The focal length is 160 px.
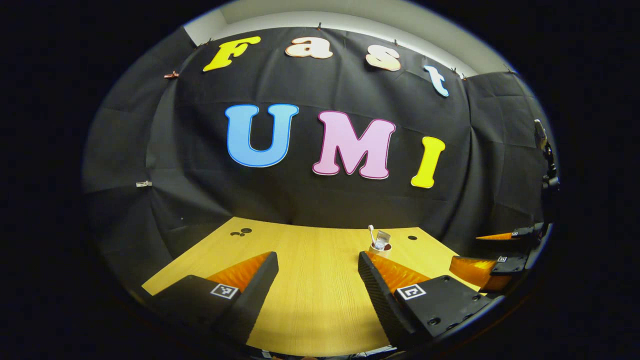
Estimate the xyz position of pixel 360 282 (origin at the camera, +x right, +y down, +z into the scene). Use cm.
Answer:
(12.7, 35.1, 40.9)

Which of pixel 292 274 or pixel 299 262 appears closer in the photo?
pixel 292 274

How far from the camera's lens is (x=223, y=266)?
38.7 centimetres

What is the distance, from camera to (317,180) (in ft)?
2.31

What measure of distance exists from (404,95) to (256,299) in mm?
895

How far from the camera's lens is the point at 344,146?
65.6cm

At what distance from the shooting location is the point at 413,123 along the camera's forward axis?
63.2 centimetres

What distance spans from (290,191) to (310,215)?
174 millimetres

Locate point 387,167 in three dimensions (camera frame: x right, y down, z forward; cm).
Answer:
(31.4, -9.5, 69.9)

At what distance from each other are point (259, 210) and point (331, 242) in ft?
1.29

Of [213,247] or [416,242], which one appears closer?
[213,247]

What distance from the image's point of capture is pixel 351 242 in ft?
2.21

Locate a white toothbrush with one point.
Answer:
(371,231)

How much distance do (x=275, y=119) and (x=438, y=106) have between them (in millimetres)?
855

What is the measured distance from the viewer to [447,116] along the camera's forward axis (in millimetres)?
611

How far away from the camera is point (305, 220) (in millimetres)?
782

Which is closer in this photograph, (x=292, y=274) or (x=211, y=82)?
(x=292, y=274)

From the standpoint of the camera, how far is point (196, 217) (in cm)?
64.2
